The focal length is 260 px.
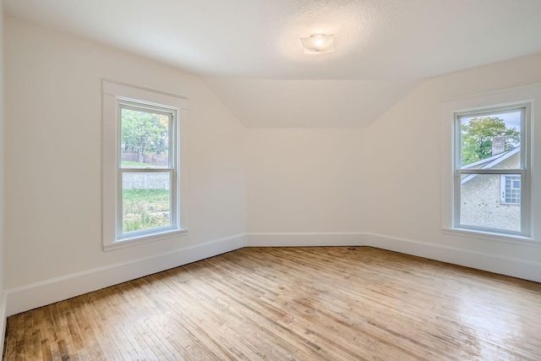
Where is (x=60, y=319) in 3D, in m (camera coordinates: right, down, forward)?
(-1.71, 1.14, 2.10)

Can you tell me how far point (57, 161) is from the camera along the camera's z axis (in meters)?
2.39

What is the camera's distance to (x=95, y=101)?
103 inches

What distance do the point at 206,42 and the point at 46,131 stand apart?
1.68m

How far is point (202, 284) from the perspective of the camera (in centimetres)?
280

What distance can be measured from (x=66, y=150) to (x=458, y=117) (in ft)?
15.0

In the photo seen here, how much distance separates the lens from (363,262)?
348 centimetres

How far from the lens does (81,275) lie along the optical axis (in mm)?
2527

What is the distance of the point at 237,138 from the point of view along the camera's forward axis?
4105 millimetres

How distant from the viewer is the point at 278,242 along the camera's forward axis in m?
4.30

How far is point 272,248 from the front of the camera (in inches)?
166

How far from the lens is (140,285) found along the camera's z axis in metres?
2.77

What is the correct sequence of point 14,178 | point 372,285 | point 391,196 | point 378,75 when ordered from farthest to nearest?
1. point 391,196
2. point 378,75
3. point 372,285
4. point 14,178

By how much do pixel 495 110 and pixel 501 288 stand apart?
2.07 m

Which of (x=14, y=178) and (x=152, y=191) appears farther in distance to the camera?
(x=152, y=191)

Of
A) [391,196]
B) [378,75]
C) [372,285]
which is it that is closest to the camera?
[372,285]

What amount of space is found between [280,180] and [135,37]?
273 cm

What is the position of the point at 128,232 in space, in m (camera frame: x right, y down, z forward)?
(-1.63, 0.59, 2.96)

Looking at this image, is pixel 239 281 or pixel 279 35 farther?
pixel 239 281

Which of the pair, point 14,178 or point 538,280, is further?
point 538,280

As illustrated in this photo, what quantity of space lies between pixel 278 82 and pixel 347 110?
46.9 inches

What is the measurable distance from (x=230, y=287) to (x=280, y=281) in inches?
21.6

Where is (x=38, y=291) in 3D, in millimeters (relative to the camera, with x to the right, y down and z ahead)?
(-2059, 983, 2283)
